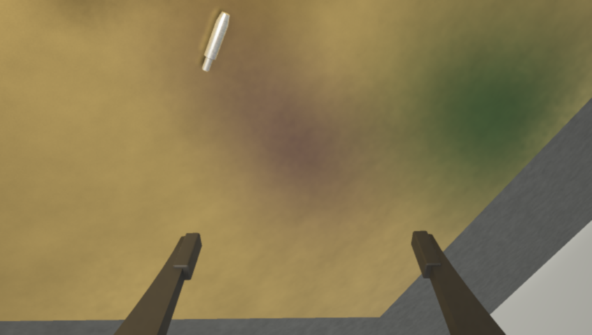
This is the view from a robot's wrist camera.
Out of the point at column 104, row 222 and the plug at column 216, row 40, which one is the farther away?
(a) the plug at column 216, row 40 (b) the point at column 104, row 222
(b)
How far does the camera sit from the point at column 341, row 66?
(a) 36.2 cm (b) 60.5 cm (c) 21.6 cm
(a)
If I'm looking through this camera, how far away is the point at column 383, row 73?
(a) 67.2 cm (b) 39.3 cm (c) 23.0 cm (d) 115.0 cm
(b)
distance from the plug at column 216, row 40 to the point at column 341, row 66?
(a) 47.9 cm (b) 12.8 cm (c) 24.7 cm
(b)
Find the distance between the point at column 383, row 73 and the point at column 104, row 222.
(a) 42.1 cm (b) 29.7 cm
(b)
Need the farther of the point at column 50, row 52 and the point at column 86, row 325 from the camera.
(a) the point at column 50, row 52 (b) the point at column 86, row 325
(b)
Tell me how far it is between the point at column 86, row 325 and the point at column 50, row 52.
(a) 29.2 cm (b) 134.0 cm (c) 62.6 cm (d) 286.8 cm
(b)
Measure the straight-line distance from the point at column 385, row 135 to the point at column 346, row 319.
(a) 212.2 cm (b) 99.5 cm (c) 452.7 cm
(a)
